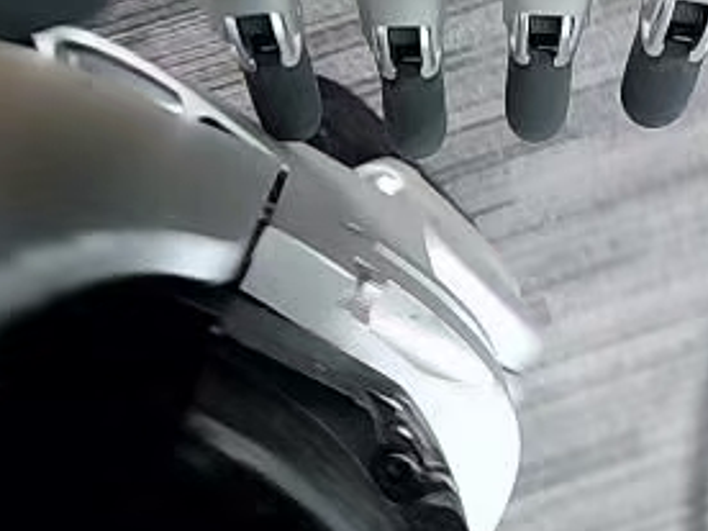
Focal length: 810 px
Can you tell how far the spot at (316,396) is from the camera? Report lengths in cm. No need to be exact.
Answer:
11
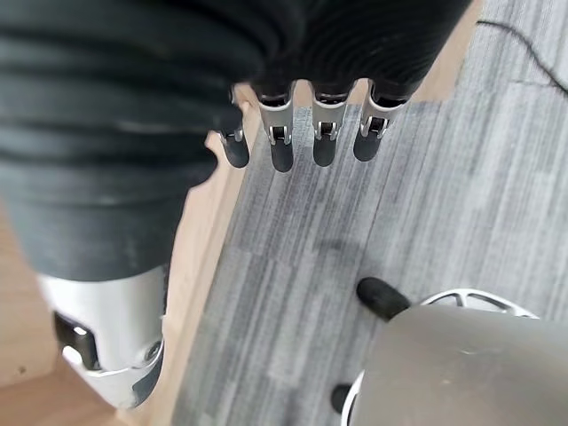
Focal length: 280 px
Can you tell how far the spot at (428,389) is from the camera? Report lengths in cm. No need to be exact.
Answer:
13
